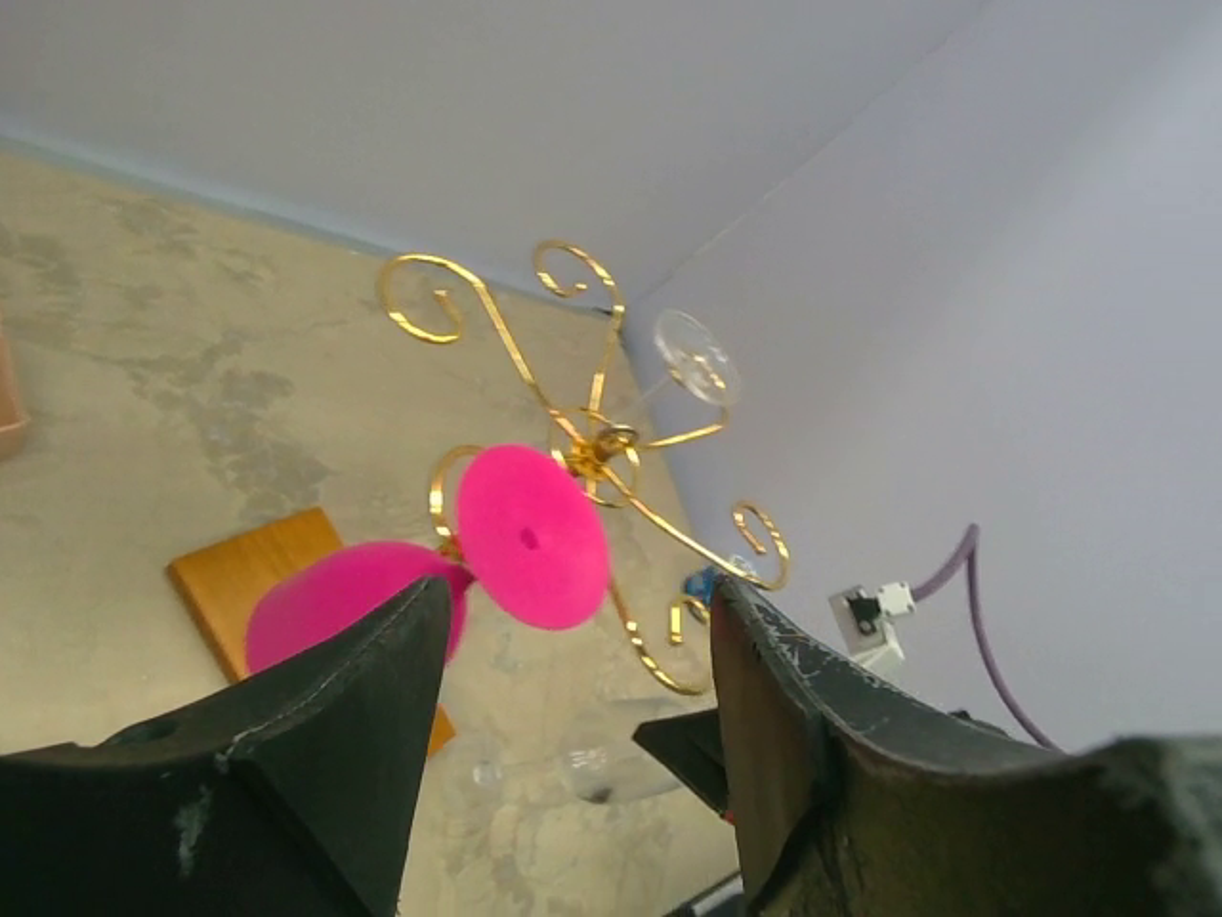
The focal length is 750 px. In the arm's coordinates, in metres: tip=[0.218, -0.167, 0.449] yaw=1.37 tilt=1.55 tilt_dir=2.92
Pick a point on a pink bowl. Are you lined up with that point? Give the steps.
Pink bowl: at (531, 535)
Spot straight below the gripper: (66, 909)
Offset right in the picture ~ 0.050 m
Offset up in the picture ~ 0.088 m
Picture right, in the arm's axes = (cos(yaw), sin(yaw)) = (cos(1.37), sin(1.37)) = (0.199, 0.980)
Picture up, in the arm's axes = (-sin(yaw), cos(yaw)) = (-0.980, 0.199)
Move = offset right * picture right + offset up * picture up = 0.050 * (0.199, 0.980) + 0.088 * (-0.980, 0.199) = (-0.076, 0.067) m
Goal = tip + move = (0.218, -0.167) + (-0.076, 0.067) = (0.142, -0.100) m
Distance to move = sqrt((-0.076)**2 + 0.067**2) = 0.101 m
Lined up (within 0.02 m)? 0.101 >= 0.02, so no
